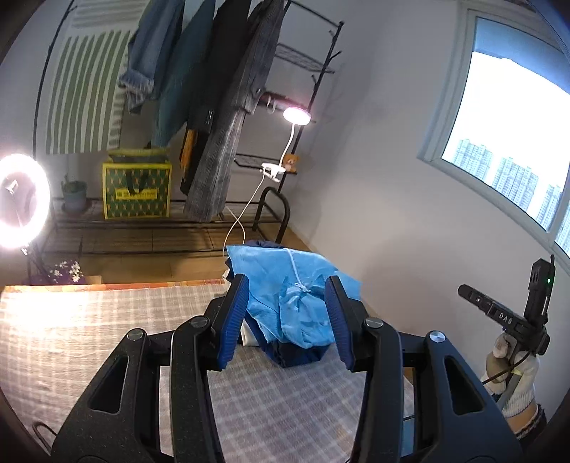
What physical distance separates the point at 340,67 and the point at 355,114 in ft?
1.557

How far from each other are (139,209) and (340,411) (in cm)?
106.0

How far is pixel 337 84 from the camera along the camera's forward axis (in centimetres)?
136.7

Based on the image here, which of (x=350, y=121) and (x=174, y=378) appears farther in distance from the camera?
(x=350, y=121)

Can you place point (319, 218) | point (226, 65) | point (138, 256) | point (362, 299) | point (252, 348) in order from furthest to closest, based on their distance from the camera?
point (319, 218) → point (362, 299) → point (138, 256) → point (226, 65) → point (252, 348)

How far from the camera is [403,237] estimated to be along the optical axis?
105.5 centimetres

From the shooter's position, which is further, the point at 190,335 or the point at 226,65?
the point at 226,65

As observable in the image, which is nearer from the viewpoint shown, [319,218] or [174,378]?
[174,378]

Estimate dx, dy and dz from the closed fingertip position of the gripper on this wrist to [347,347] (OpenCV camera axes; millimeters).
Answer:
(23, 9, -61)

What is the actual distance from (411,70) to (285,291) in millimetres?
1373

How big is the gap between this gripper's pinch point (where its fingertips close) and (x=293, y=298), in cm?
37.3

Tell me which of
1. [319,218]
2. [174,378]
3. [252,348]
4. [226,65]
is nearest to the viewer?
[174,378]

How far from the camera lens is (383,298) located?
3.761ft

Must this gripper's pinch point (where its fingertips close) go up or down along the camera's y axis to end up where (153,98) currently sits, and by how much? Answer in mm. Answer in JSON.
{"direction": "up", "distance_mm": 451}

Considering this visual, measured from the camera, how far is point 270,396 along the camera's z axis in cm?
38.1

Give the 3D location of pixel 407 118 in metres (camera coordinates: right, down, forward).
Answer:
(0.681, -0.608, 0.987)

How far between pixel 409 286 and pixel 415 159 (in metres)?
0.677

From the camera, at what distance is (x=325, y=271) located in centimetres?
61.6

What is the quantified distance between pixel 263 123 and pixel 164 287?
44.33 inches

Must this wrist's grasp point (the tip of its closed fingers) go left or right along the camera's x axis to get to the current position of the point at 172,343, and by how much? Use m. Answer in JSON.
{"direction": "left", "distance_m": 0.039}

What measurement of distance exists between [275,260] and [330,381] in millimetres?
358

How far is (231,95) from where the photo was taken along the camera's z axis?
64.9cm

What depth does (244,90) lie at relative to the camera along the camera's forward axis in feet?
2.111

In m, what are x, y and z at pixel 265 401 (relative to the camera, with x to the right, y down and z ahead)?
(-0.043, 0.384, 0.367)

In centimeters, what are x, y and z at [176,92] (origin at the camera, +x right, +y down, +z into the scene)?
(-35.2, -43.5, 55.2)

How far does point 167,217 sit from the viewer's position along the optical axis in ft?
3.158

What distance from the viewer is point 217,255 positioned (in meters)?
1.234
